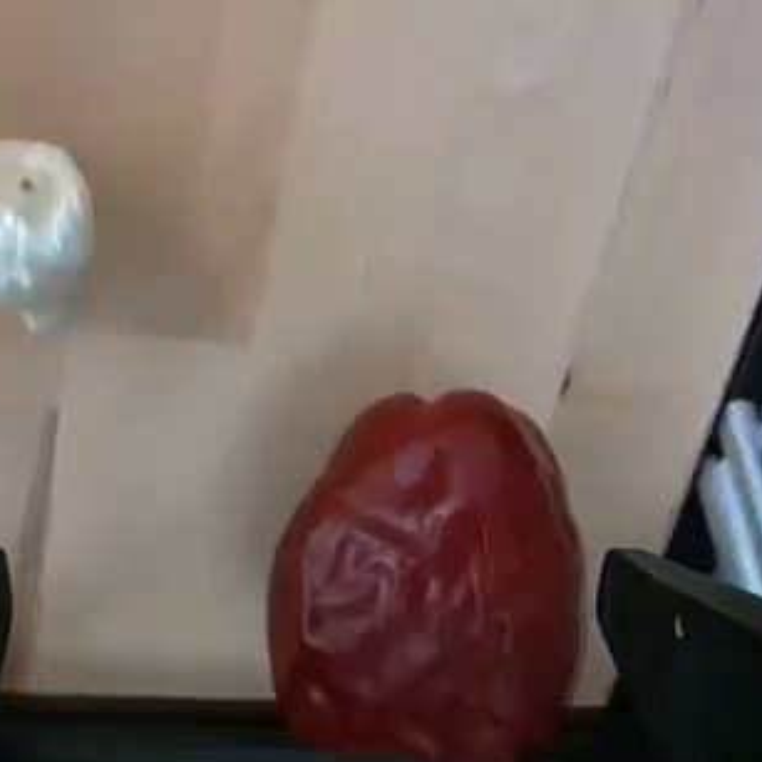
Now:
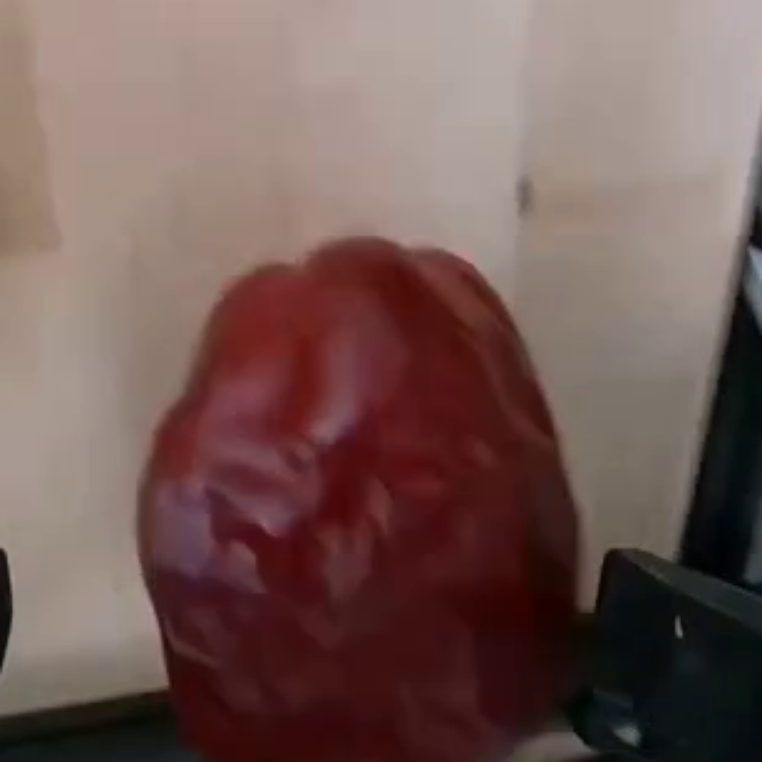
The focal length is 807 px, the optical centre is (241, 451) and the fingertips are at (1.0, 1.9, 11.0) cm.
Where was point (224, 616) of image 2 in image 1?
[349, 623]
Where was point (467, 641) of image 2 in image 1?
[518, 670]
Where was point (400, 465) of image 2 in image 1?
[493, 544]
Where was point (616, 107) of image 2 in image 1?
[638, 340]
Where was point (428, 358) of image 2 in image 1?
[516, 480]
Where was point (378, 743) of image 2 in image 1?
[438, 734]
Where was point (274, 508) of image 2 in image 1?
[401, 555]
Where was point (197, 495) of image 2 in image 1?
[343, 537]
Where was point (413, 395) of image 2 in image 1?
[506, 501]
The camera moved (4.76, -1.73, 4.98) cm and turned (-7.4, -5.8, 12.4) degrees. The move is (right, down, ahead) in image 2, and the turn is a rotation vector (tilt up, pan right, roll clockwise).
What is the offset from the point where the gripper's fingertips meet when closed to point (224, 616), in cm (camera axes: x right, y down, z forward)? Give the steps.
Same point in image 1: (349, 623)
Lens distortion: small
With the camera's turn undone = (349, 623) rotated by (7.4, 5.8, -12.4) degrees = (454, 484)
Parallax in x = 454 - 224 = 230 px
Pixels from centre = 454 - 241 = 213 px
Depth = (focal length * move right - pixels from centre * move ahead) / parallax = (807 * 4.76 - 213 * 4.98) / 230 = (3841.32 - 1060.74) / 230 = 2780.58 / 230 = 12.1 cm
Right of the camera = (x - centre x) * depth / focal length = (224 - 241) * 12.1 / 807 = -0.3 cm
Down from the camera = (y - centre y) * depth / focal length = (616 - 451) * 12.1 / 807 = 2.5 cm
From the fingertips = (right, down, depth) - fingertips = (-0.3, 2.5, 12.1) - (1.0, 1.9, 11.0) = (-1.3, 0.6, 1.1) cm
Would the fingertips close on that exact spot? maybe
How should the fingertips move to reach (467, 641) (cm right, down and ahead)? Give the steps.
Same point in image 1: (518, 670)
Lens distortion: small
With the camera's turn undone = (518, 670) rotated by (7.4, 5.8, -12.4) degrees = (636, 495)
Parallax in x = 636 - 467 = 169 px
Pixels from centre = 636 - 241 = 395 px
Depth = (focal length * move right - pixels from centre * move ahead) / parallax = (807 * 4.76 - 395 * 4.98) / 169 = (3841.32 - 1967.1) / 169 = 1874.22 / 169 = 11.1 cm
Right of the camera = (x - centre x) * depth / focal length = (467 - 241) * 11.1 / 807 = 3.1 cm
Down from the camera = (y - centre y) * depth / focal length = (641 - 451) * 11.1 / 807 = 2.6 cm
From the fingertips = (right, down, depth) - fingertips = (3.1, 2.6, 11.1) - (1.0, 1.9, 11.0) = (2.1, 0.7, 0.1) cm
Would the fingertips close on that exact spot? maybe
